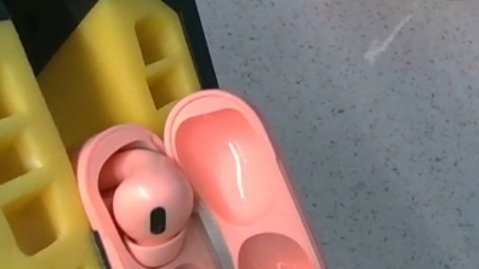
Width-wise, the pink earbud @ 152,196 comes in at 1.5 cm.
